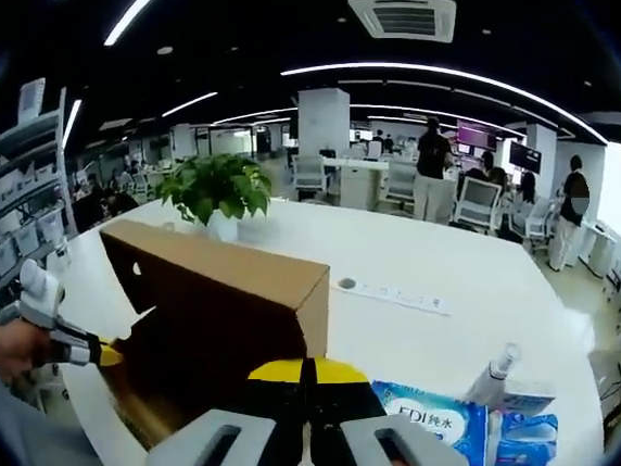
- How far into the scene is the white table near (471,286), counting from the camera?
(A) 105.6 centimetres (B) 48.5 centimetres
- B
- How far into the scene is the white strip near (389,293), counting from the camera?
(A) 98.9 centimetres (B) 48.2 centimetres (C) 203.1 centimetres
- B
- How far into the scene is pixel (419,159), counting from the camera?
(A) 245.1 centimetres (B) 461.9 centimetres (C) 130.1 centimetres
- A
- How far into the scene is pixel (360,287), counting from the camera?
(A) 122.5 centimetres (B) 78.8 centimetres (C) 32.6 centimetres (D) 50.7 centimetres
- D
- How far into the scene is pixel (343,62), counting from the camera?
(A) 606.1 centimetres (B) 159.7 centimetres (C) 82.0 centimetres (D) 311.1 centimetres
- D
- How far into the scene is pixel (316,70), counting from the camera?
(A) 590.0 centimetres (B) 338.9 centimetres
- B
